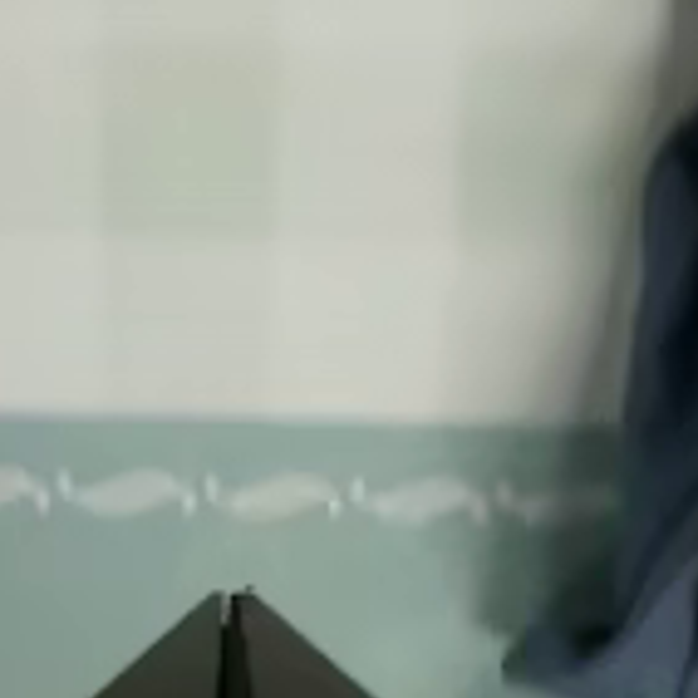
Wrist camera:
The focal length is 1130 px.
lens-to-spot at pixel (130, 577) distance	29.1cm.
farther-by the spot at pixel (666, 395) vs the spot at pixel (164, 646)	12.5cm.
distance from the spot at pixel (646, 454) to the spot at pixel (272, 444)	9.3cm.
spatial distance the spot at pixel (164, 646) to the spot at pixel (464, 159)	15.7cm.
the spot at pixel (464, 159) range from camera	28.0cm.
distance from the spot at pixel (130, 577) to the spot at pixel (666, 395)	14.3cm.
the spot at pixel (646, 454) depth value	29.0cm.
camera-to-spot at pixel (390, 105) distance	27.4cm.
